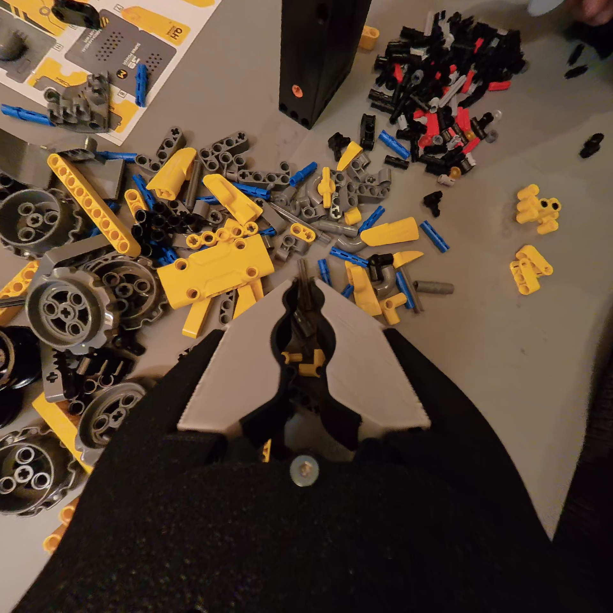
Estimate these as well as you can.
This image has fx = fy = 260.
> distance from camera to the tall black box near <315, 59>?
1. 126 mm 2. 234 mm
1.
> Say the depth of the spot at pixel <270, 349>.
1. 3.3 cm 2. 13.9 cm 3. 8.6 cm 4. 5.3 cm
3.
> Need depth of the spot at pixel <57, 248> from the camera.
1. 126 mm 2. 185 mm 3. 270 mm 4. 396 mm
1.
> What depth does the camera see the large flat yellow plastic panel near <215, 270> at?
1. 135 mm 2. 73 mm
1.
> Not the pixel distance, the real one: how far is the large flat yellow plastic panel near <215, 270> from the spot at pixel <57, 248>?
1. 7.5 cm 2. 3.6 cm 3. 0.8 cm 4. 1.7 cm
1.
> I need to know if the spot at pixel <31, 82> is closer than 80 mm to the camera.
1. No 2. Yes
1.
